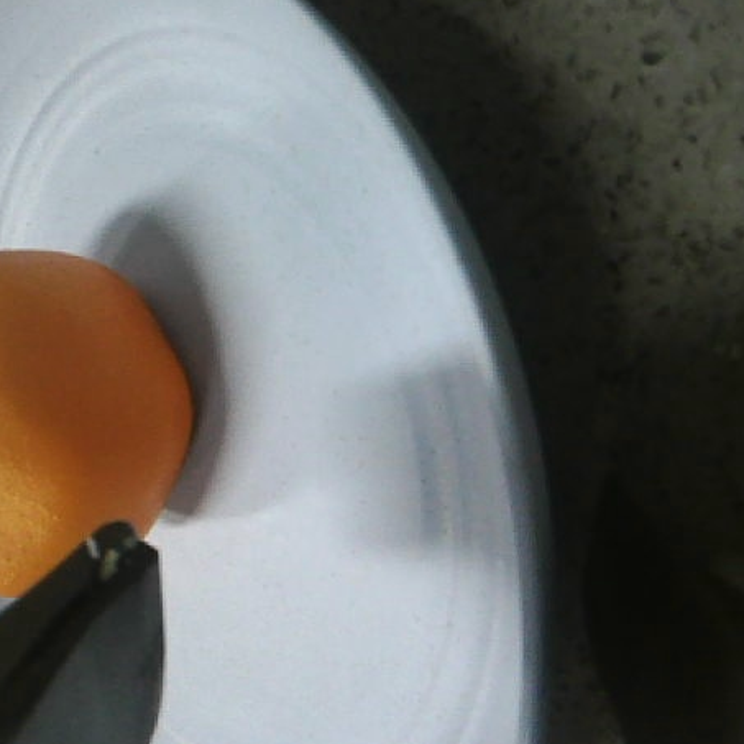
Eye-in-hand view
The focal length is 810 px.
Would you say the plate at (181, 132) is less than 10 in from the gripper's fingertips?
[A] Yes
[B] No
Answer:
[A] Yes
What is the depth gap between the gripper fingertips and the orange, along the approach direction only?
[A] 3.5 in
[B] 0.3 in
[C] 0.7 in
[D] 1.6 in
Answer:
[D] 1.6 in
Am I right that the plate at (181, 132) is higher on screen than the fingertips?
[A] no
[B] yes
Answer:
[B] yes
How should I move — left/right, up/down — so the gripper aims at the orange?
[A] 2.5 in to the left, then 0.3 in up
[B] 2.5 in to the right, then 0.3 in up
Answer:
[A] 2.5 in to the left, then 0.3 in up
